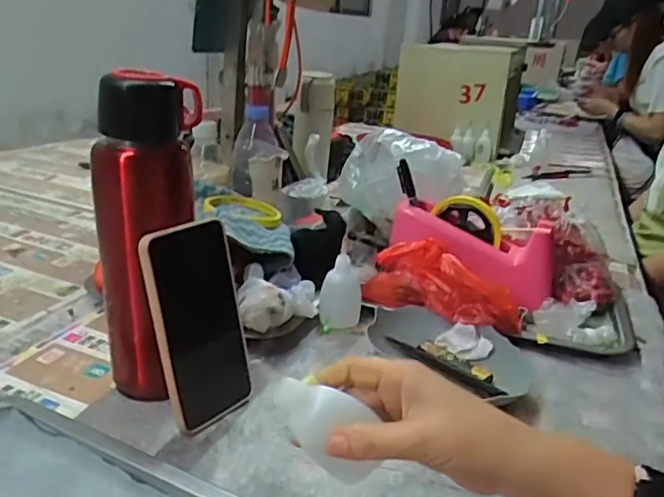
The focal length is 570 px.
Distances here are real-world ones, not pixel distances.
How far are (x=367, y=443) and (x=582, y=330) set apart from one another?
361 millimetres

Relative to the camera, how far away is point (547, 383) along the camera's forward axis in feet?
1.767

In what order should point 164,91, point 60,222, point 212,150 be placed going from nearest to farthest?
1. point 164,91
2. point 212,150
3. point 60,222

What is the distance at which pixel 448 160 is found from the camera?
731 millimetres

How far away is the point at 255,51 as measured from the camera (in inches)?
31.35

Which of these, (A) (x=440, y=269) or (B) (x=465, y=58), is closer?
(A) (x=440, y=269)

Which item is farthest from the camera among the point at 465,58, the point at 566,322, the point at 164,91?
the point at 465,58

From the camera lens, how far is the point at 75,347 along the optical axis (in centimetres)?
56.4

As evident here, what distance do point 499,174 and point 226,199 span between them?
2.362 feet

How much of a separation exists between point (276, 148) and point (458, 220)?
0.271 meters

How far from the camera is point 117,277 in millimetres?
467

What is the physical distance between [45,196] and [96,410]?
1.958 feet

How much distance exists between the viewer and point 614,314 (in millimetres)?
634

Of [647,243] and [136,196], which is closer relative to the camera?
[136,196]

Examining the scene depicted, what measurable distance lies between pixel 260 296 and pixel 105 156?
197 millimetres

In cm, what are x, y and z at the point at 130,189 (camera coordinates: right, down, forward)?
(-15.4, -4.5, 44.0)

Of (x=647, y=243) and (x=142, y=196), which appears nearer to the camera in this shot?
(x=142, y=196)

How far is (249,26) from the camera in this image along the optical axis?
32.15 inches

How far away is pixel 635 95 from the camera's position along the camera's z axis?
1.676 metres

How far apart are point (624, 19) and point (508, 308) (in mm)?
1498

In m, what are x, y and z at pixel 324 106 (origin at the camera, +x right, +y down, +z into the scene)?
(-0.013, -0.244, 0.987)

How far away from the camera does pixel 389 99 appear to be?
1.837 metres

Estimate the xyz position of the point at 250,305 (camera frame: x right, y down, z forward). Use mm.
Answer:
(-78, 55, 552)
